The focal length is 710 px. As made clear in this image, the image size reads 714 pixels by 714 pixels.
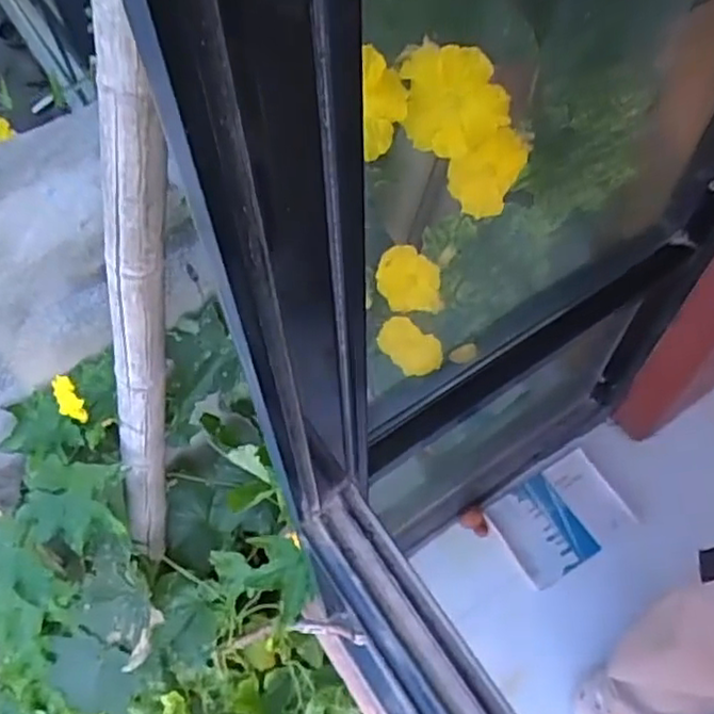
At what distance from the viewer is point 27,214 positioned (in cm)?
106.6

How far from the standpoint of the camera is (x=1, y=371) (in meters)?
1.187

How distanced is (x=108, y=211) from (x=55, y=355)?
0.483 m

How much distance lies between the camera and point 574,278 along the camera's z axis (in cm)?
106.1

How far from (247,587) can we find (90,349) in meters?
0.524

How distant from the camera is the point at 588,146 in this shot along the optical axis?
101.4 cm

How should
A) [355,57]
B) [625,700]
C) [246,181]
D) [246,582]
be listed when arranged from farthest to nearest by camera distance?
[246,582] > [625,700] > [355,57] > [246,181]

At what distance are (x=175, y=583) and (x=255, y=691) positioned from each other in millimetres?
325

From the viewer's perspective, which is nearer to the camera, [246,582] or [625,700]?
[625,700]

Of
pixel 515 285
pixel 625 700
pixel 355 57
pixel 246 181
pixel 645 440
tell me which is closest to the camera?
pixel 246 181

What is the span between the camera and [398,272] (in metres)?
0.879

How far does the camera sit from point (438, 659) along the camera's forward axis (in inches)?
30.85

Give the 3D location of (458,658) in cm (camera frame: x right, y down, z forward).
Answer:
(11.2, 33.0, 78.4)

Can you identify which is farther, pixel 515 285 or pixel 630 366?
pixel 630 366

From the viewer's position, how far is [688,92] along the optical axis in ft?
3.174

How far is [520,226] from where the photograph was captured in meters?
1.060

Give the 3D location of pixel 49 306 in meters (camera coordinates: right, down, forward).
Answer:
(-0.498, -0.082, 1.158)

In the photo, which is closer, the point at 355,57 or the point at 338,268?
the point at 338,268

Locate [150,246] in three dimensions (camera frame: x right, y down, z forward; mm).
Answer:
(-259, -138, 896)

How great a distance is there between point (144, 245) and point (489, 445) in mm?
908

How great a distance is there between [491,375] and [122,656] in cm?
110.4

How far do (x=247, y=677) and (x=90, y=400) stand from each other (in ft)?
2.775

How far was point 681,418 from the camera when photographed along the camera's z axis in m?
1.576
